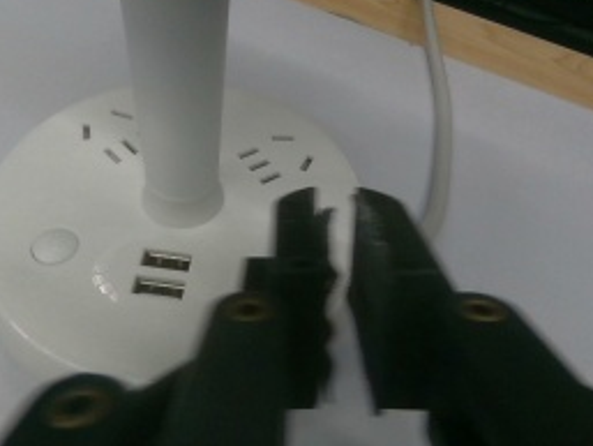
the surface at (377, 283) to the surface at (215, 84) dist ... 6.1 cm
estimated depth of the surface at (409, 31) ... 32.5 cm
d(the surface at (404, 26), the surface at (155, 292)) ... 26.8 cm
far object the surface at (404, 26) vs the surface at (215, 84) ... the surface at (404, 26)
distant one of the surface at (377, 283), the surface at (130, 329) ... the surface at (130, 329)
larger camera distance the surface at (86, 137) or the surface at (155, 292) ... the surface at (86, 137)
